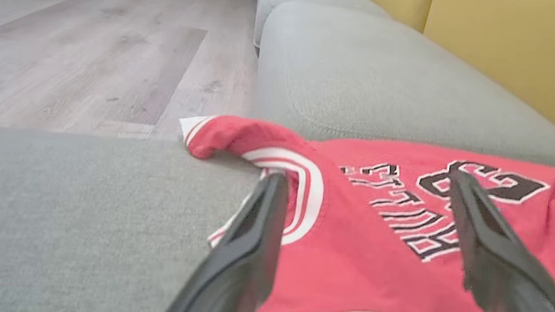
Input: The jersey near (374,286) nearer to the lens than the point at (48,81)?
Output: yes
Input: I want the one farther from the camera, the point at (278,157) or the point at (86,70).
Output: The point at (86,70), I'd say.
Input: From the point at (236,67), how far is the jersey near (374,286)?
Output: The distance is about 65 inches.
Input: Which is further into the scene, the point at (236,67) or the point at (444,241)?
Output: The point at (236,67) is further.
